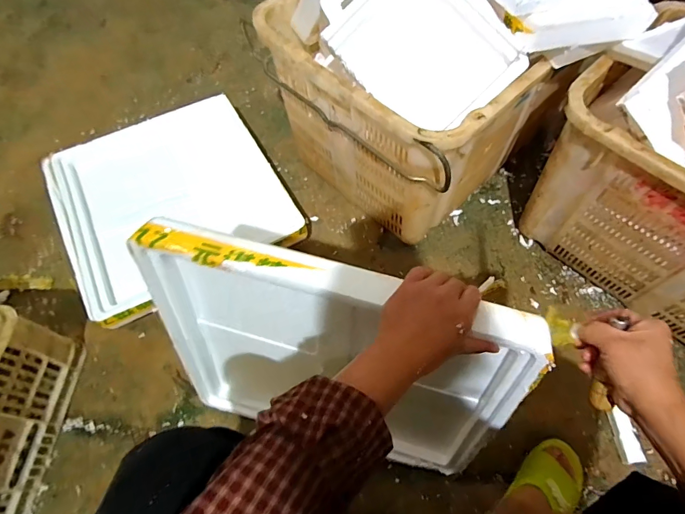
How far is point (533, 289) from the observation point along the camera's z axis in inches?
33.09

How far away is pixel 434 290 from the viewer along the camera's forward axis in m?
0.371

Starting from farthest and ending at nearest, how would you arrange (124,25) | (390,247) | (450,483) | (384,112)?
(124,25), (390,247), (450,483), (384,112)

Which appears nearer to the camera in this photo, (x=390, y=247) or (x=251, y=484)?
(x=251, y=484)

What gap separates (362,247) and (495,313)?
0.536 metres

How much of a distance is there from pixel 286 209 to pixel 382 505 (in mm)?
570

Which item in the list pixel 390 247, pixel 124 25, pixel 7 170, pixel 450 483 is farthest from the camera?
pixel 124 25

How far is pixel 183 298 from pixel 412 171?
0.403 meters

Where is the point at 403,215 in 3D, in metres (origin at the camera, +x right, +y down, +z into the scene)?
(0.127, -0.085, 0.803)

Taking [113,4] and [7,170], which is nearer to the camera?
[7,170]

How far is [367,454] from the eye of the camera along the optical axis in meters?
0.313

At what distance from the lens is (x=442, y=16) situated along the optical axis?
615mm

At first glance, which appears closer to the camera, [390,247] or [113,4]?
[390,247]

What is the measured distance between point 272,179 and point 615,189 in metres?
0.658

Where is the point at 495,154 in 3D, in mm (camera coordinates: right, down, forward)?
(338, -224, 848)

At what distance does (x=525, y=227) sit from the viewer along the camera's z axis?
87.3 centimetres

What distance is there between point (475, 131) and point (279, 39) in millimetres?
369

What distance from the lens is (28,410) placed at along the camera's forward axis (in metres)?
0.701

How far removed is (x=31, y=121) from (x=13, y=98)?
0.419 ft

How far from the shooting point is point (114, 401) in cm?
76.5

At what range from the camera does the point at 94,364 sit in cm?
79.4

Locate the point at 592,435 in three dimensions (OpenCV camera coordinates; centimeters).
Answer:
(46.3, 32.9, 69.5)

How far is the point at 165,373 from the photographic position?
0.794 meters
